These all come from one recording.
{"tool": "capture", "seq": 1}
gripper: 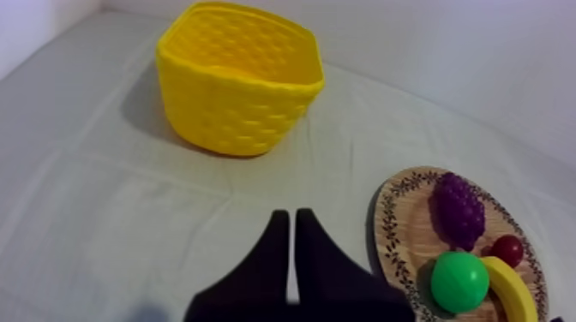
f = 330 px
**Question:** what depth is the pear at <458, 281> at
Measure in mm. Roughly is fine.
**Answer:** approx. 299 mm

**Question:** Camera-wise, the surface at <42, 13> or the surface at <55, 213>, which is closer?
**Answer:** the surface at <55, 213>

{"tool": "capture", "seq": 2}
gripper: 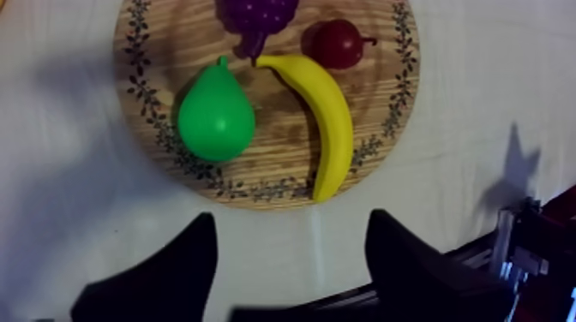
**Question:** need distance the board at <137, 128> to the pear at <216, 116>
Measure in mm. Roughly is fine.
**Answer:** approx. 91 mm

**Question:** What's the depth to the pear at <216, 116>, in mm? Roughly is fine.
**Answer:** approx. 270 mm

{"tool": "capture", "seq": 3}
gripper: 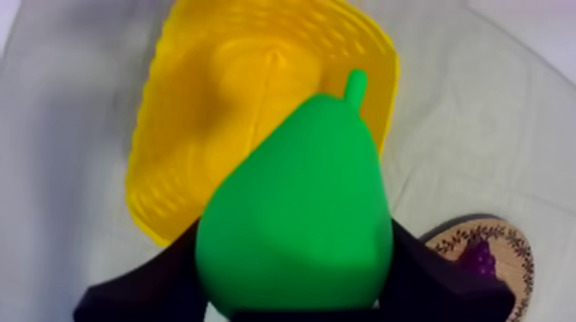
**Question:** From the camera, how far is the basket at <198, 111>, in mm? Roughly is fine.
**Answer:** approx. 312 mm

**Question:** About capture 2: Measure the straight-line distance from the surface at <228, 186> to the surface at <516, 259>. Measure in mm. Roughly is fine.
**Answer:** approx. 479 mm

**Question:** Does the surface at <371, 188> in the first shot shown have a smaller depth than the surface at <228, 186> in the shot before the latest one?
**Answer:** no

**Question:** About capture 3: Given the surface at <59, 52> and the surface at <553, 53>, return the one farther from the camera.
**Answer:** the surface at <553, 53>

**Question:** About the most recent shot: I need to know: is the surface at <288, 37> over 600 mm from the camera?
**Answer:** no

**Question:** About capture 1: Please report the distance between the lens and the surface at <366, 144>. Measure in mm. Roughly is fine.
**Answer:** approx. 510 mm

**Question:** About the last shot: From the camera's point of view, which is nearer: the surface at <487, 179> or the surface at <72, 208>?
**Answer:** the surface at <72, 208>

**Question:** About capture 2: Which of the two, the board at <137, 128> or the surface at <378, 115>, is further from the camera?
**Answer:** the surface at <378, 115>

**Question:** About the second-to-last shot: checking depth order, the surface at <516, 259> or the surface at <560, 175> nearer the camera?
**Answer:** the surface at <516, 259>

